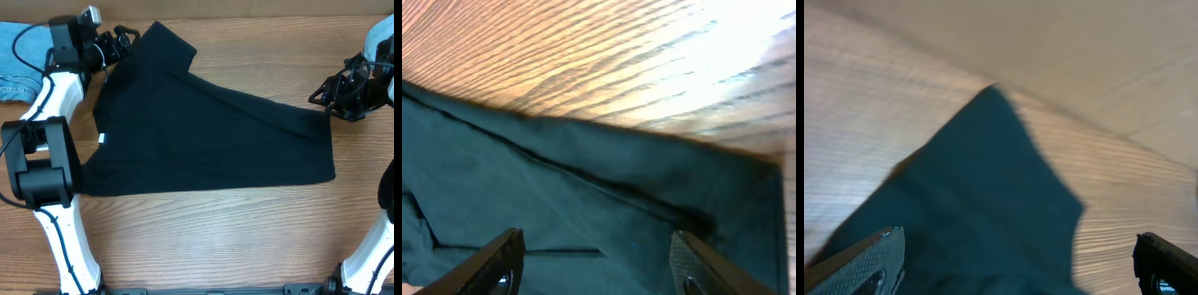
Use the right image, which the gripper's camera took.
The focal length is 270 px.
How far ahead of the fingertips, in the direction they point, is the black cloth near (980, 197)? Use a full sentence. Along the gripper's pointing direction, the black cloth near (980, 197) lies ahead of the fingertips by 10 cm.
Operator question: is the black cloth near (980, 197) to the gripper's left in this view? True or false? true
